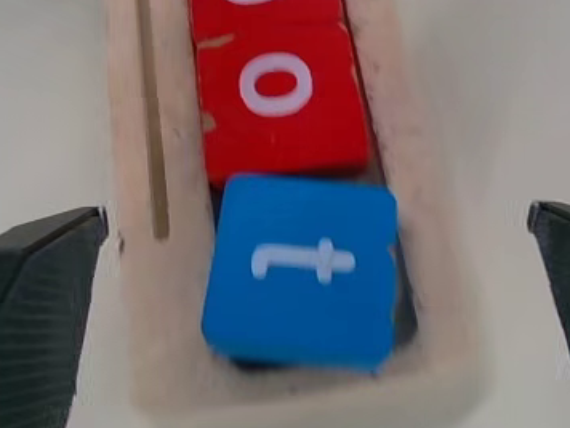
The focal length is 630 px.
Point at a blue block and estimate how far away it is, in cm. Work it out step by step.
Position in the image: (301, 287)
Edges: (213, 265), (396, 279)
Size in pixels = sqrt((396 - 213)^2 + (279 - 265)^2) = 184 px
True size ≈ 2.9 cm
Distance from the camera = focal length * true size / size in pixels = 630 * 2.9 / 184 = 9.9 cm
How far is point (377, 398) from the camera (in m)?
0.11
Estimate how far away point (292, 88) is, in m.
0.12
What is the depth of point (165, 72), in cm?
12.7
